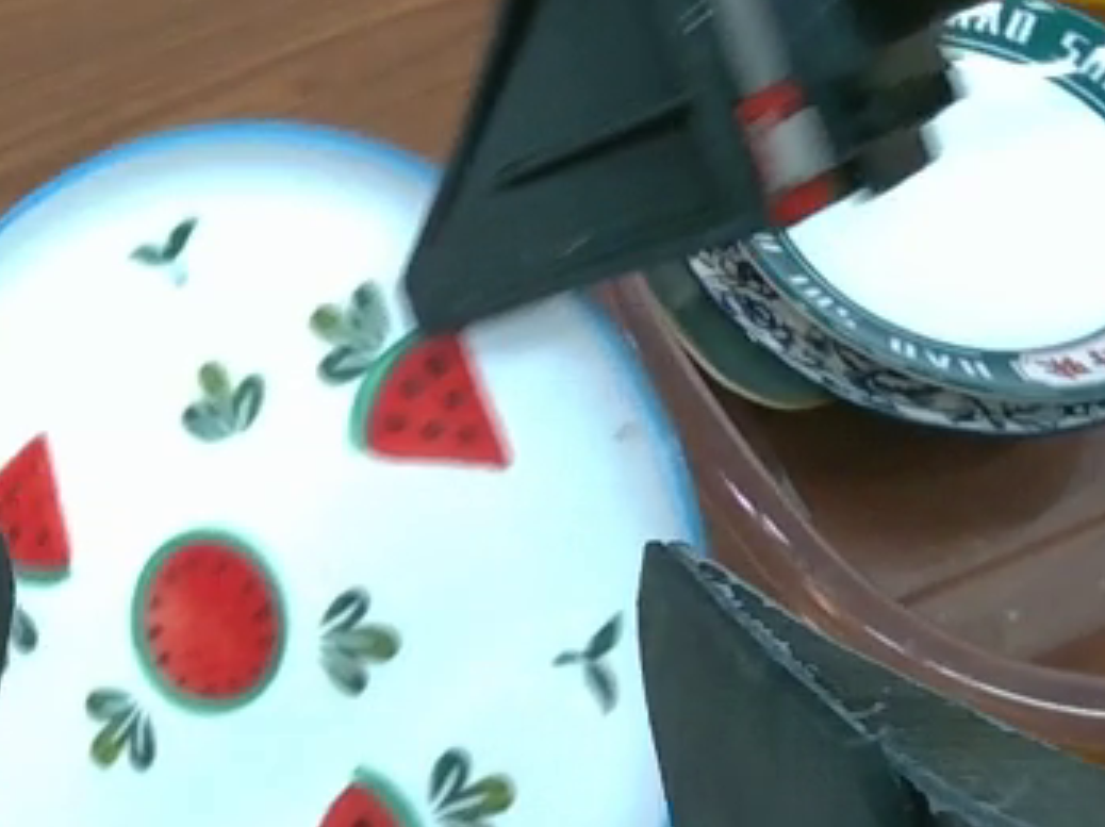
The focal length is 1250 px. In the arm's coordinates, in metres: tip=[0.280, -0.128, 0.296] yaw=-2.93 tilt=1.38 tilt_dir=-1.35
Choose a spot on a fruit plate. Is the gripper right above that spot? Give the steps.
Fruit plate: at (314, 825)
Spot straight below the gripper: (351, 807)
Offset right in the picture ≈ -0.009 m
Offset up in the picture ≈ -0.002 m
Picture right, in the arm's axes = (cos(yaw), sin(yaw)) = (cos(-2.93), sin(-2.93)) = (-0.978, -0.210)
Picture up, in the arm's axes = (-sin(yaw), cos(yaw)) = (0.210, -0.978)
Move = offset right × picture right + offset up × picture up = -0.009 × (-0.978, -0.210) + (-0.002) × (0.210, -0.978) = (0.008, 0.004) m
New position = tip + move = (0.280, -0.128) + (0.008, 0.004) = (0.288, -0.124) m
Distance to move = √(0.008² + 0.004²) = 0.009 m
Lined up (within 0.02 m)? 0.009 < 0.02, so yes
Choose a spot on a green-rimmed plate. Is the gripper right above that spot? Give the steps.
Green-rimmed plate: at (1074, 250)
Spot straight below the gripper: (351, 807)
Offset right in the picture ≈ 0.262 m
Offset up in the picture ≈ 0.217 m
Picture right, in the arm's axes = (cos(yaw), sin(yaw)) = (cos(-2.93), sin(-2.93)) = (-0.978, -0.210)
Picture up, in the arm's axes = (-sin(yaw), cos(yaw)) = (0.210, -0.978)
Move = offset right × picture right + offset up × picture up = 0.262 × (-0.978, -0.210) + 0.217 × (0.210, -0.978) = (-0.211, -0.267) m
New position = tip + move = (0.280, -0.128) + (-0.211, -0.267) = (0.069, -0.395) m
Distance to move = √((-0.211)² + (-0.267)²) = 0.340 m
Lined up (within 0.02 m)? 0.340 ≥ 0.02, so no
